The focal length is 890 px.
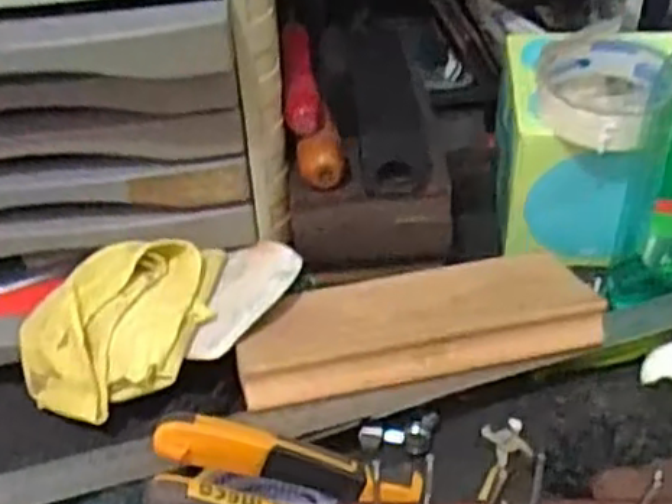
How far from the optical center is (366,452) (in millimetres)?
500

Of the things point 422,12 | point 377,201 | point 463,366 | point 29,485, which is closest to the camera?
point 29,485

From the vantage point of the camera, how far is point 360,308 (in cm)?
51.4

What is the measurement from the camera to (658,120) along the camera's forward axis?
0.503 metres

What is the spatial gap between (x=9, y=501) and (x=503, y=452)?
0.852ft

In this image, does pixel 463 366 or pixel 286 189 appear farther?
pixel 286 189

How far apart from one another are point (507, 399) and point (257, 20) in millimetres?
260

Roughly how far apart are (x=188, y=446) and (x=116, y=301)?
0.470 feet

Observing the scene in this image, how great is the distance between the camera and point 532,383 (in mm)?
528

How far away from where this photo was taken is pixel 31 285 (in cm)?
58.3

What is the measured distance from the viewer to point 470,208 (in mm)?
668

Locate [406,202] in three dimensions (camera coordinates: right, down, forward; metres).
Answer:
(0.044, -0.030, 0.552)

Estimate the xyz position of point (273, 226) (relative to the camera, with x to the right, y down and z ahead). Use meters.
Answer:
(-0.040, -0.017, 0.570)

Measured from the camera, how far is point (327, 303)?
517 millimetres

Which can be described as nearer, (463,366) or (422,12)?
(463,366)

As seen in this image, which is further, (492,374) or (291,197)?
(291,197)

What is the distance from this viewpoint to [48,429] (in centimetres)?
56.0

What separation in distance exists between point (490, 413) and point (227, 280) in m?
0.180

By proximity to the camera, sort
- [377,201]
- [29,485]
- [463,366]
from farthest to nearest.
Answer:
[377,201]
[463,366]
[29,485]

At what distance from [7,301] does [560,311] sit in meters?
0.346

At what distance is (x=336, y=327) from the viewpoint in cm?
50.1

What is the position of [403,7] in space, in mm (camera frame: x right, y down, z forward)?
(55, -197, 725)

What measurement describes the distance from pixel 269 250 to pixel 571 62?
22.9 cm
